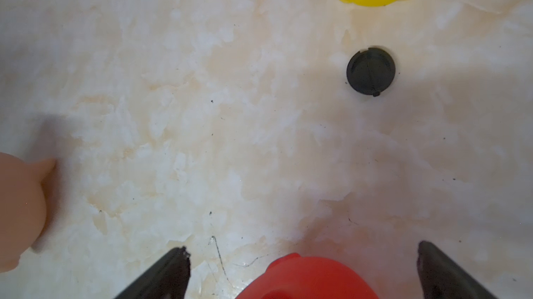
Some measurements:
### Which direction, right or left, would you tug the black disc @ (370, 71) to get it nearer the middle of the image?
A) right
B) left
B) left

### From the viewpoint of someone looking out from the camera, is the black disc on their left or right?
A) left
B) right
B) right

